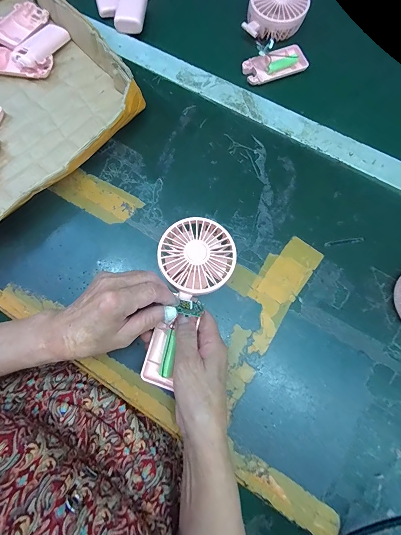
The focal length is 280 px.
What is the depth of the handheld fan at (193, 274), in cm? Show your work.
Edge pixels: (220, 224), (142, 380)
Real size ≈ 18.9 cm
Size in the image = √((220 - 142)² + (380 - 224)²) = 174 px
Distance = focal length × real size / size in the image = 280 × 18.9 / 174 = 30.4 cm
